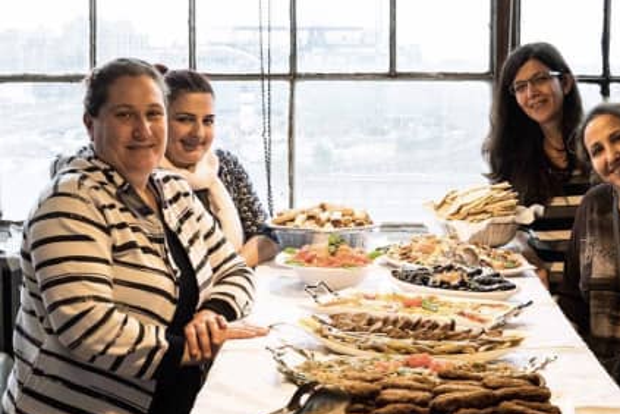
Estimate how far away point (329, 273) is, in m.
3.086
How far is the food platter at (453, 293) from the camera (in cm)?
286.1
